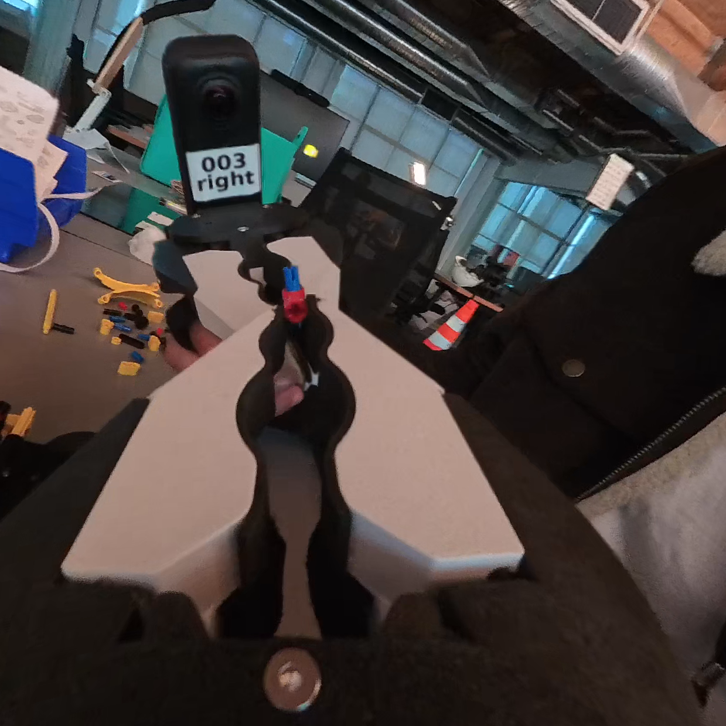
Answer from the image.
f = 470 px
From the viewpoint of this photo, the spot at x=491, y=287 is 3650 mm away.
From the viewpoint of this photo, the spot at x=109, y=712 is 45 mm away.
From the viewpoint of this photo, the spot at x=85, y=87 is 2528 mm away.
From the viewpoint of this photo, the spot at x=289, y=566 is 270 mm away.
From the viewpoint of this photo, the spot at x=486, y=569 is 68 mm away.
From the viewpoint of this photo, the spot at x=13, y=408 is 257 mm away.
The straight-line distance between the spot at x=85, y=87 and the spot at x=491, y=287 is 2981 mm.
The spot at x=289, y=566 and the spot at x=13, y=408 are 187 mm apart.
